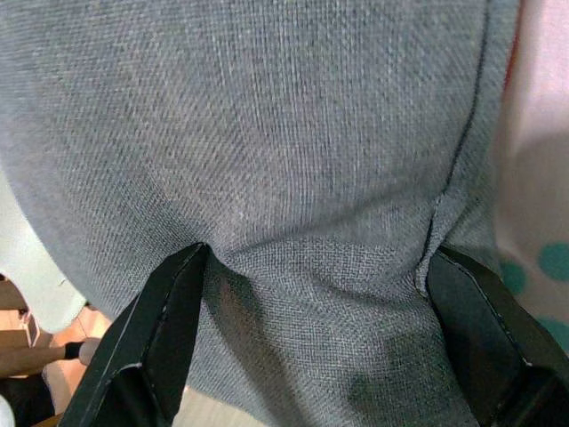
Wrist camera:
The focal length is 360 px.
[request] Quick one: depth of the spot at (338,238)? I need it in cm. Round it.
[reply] 9 cm
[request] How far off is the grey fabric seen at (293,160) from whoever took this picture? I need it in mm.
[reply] 73 mm
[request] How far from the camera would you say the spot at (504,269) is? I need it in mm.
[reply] 99 mm
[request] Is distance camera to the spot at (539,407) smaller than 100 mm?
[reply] yes
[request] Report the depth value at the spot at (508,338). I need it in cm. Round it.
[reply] 7 cm
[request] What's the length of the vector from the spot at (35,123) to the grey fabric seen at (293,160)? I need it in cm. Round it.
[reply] 6 cm
